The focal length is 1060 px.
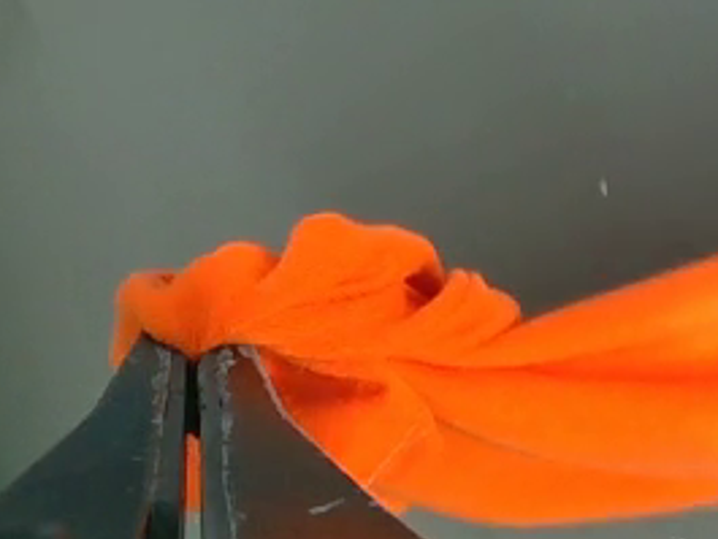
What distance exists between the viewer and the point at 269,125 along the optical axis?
556mm

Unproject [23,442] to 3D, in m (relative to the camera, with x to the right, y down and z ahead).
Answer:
(-0.160, 0.083, 0.491)

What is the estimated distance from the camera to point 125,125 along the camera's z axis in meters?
0.536

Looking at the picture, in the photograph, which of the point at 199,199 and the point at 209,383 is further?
the point at 199,199

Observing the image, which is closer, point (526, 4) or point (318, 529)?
point (318, 529)

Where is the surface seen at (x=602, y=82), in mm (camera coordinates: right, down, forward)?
(133, -104, 610)

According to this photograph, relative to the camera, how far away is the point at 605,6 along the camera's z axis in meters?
0.621

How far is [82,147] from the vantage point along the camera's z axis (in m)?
0.528

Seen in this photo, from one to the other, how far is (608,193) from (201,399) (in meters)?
0.503

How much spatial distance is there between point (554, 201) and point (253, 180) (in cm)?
16.2

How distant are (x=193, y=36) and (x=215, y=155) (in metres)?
0.068

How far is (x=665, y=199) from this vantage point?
1.976ft

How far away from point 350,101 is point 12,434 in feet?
0.807

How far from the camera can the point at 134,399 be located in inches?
4.38

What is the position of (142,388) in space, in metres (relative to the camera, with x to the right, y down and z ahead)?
(-0.024, 0.013, 0.115)

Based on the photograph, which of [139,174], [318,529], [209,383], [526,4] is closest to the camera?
[318,529]

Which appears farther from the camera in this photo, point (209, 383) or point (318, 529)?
point (209, 383)

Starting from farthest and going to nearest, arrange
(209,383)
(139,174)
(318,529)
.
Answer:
(139,174), (209,383), (318,529)

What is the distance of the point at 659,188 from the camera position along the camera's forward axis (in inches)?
23.73

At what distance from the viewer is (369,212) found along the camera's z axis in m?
0.558

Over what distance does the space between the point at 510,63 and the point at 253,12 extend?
0.145 m

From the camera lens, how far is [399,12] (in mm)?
589

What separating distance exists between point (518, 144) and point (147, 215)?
20.4cm
